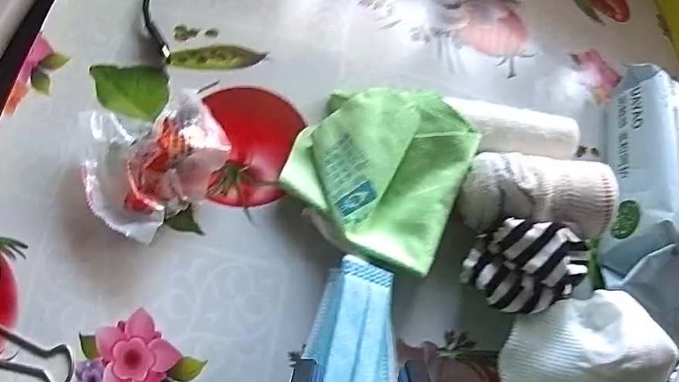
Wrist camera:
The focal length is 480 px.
Width of the green cloth at pixel 382,168 please. 3.3 in
I'd like the distance from the camera to the light blue tissue pack at pixel 676,242. 8.3 in
